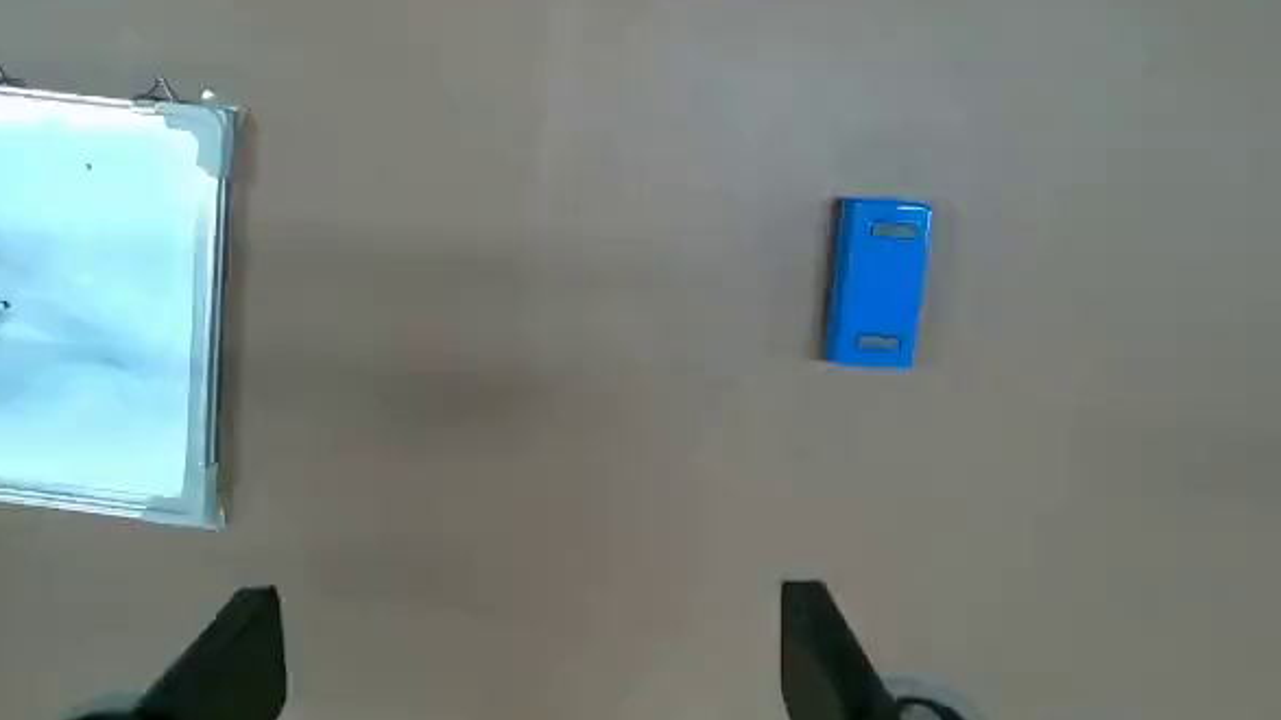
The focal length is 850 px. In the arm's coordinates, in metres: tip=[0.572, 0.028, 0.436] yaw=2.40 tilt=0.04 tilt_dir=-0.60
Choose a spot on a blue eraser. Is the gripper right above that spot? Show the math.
Blue eraser: at (880, 232)
Where the gripper would land: (602, 295)
Error right in the picture ≈ 0.177 m
Error up in the picture ≈ 0.044 m
Picture right, in the arm's axes = (cos(yaw), sin(yaw)) = (cos(2.40), sin(2.40)) = (-0.737, 0.675)
Picture up, in the arm's axes = (-sin(yaw), cos(yaw)) = (-0.675, -0.737)
Move = error right * picture right + error up * picture up = 0.177 * (-0.737, 0.675) + 0.044 * (-0.675, -0.737) = (-0.160, 0.087) m
Goal = tip + move = (0.572, 0.028) + (-0.160, 0.087) = (0.412, 0.115) m
Length of the move = sqrt((-0.160)^2 + 0.087^2) = 0.182 m
Lined up (within 0.02 m)? 0.182 >= 0.02, so no
